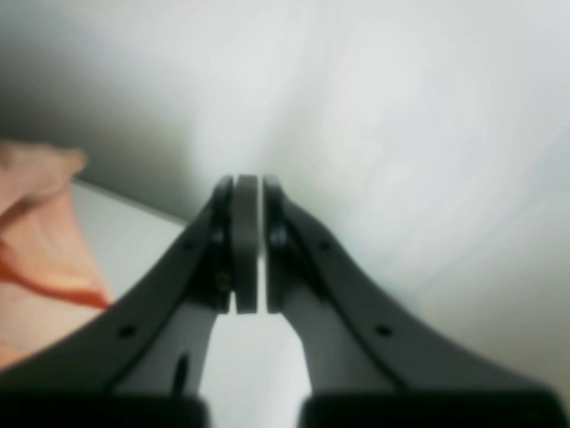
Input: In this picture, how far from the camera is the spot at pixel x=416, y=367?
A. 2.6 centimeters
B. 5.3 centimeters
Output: B. 5.3 centimeters
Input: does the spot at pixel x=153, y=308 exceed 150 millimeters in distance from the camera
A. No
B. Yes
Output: A. No
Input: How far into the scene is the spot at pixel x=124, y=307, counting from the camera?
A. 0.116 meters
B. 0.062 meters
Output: B. 0.062 meters
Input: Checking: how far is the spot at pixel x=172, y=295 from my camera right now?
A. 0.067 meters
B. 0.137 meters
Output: A. 0.067 meters
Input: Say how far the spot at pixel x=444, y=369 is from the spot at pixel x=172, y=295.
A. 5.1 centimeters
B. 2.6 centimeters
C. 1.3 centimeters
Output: A. 5.1 centimeters
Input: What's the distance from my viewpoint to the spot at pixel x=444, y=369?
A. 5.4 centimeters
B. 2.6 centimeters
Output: A. 5.4 centimeters
